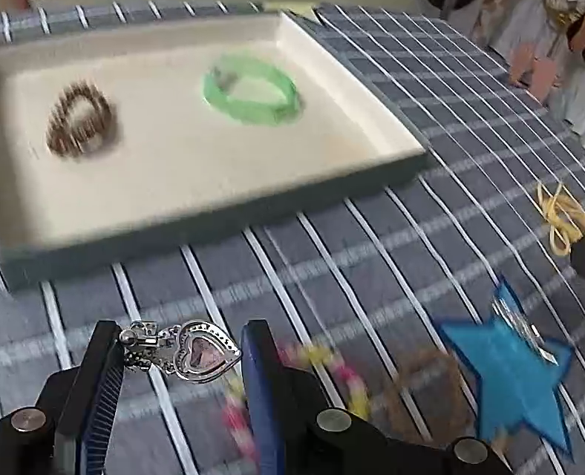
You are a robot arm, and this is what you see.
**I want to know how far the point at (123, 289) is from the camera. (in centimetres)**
22.3

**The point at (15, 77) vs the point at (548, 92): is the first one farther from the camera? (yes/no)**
No.

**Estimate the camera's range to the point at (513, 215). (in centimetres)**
36.0

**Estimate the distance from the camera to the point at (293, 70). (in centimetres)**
40.3

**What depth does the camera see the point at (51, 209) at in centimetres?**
23.5

